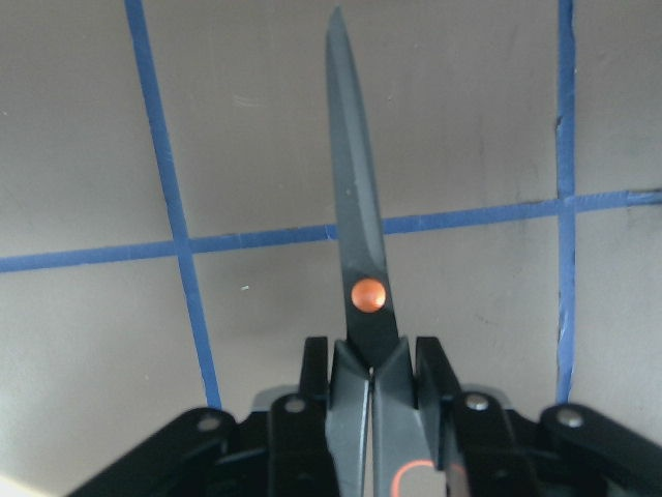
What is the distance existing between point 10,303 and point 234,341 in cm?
14.8

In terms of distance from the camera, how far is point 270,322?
0.318m

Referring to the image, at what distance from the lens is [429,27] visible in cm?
27.0

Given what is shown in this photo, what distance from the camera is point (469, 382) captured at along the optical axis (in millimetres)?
327

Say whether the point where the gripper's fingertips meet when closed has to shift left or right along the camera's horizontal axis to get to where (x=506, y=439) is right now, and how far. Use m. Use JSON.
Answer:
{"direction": "right", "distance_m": 0.022}

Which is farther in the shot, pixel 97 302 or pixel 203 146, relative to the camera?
pixel 97 302

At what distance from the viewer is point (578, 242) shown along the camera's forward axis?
0.301m

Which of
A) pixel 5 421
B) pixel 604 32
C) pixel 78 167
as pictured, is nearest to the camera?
pixel 604 32

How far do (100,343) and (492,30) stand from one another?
312 millimetres

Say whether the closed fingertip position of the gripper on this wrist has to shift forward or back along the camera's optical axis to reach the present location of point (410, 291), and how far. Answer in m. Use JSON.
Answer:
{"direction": "forward", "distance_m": 0.152}

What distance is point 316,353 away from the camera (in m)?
0.145

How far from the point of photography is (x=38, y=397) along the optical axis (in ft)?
1.097

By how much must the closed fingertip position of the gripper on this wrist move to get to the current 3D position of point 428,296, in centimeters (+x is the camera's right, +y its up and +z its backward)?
(4.6, 0.7, -15.2)

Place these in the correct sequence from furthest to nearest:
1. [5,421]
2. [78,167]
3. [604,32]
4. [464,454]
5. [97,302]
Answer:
1. [5,421]
2. [97,302]
3. [78,167]
4. [604,32]
5. [464,454]

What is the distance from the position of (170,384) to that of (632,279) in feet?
1.023

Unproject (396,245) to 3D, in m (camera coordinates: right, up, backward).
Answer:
(0.036, 0.001, -0.303)

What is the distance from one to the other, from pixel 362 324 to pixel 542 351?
0.730ft

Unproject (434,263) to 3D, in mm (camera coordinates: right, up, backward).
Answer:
(60, -10, -306)

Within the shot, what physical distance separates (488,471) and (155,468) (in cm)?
6.0

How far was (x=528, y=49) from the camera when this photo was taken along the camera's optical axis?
0.893 feet

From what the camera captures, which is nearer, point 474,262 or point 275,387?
point 474,262

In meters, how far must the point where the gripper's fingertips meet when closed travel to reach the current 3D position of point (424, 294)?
0.158

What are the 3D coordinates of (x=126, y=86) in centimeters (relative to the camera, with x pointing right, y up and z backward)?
(-12.4, 9.4, -28.1)

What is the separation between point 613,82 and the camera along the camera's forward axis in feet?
0.906

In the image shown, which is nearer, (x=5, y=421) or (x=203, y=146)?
(x=203, y=146)

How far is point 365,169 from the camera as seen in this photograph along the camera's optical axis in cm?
13.9

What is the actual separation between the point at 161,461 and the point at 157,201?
0.757ft
